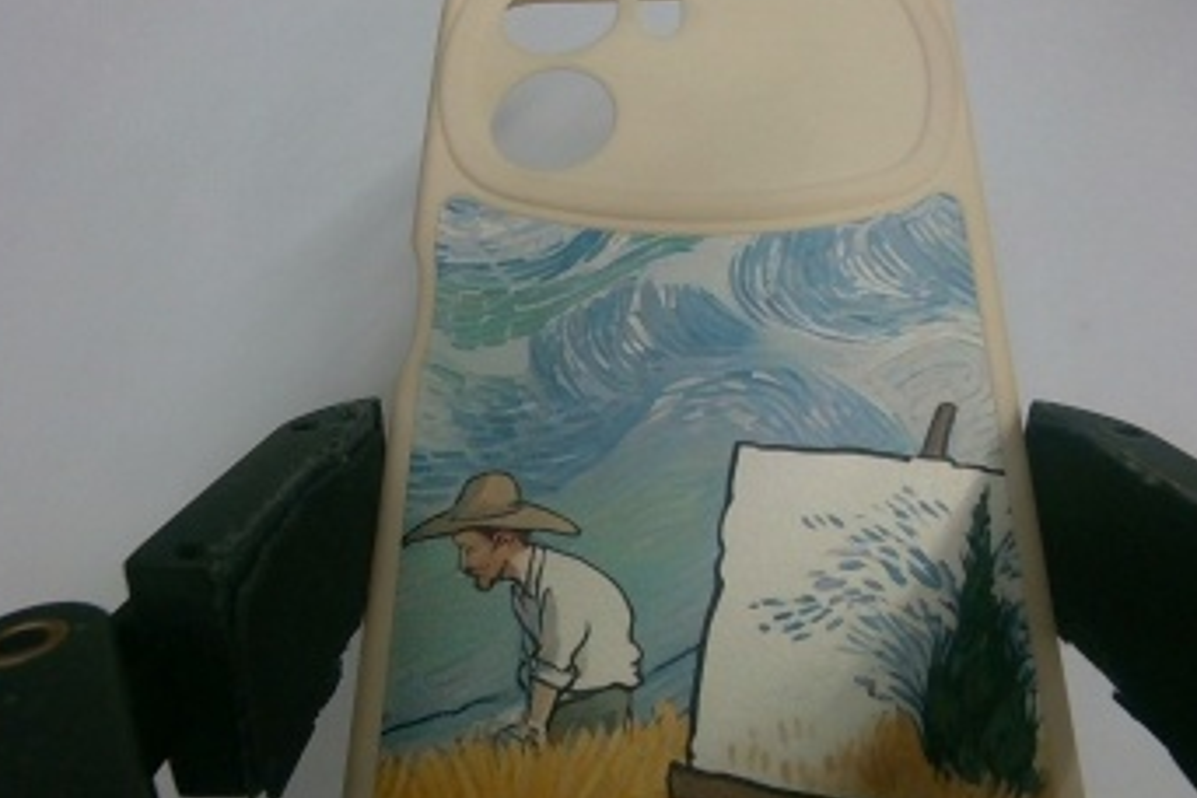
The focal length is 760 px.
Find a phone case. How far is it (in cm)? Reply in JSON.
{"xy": [712, 610], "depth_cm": 7.9}
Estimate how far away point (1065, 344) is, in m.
0.173
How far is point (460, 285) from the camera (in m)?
0.093
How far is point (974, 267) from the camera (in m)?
0.092
